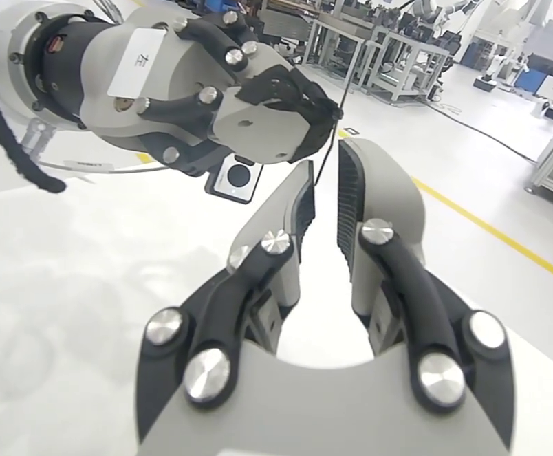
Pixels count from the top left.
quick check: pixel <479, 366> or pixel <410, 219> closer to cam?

Pixel <479, 366>.

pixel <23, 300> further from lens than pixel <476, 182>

No.

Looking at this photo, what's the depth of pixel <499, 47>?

4.529 m.

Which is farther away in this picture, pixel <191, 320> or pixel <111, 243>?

Pixel <111, 243>.

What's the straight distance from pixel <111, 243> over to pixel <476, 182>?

2.759 m.

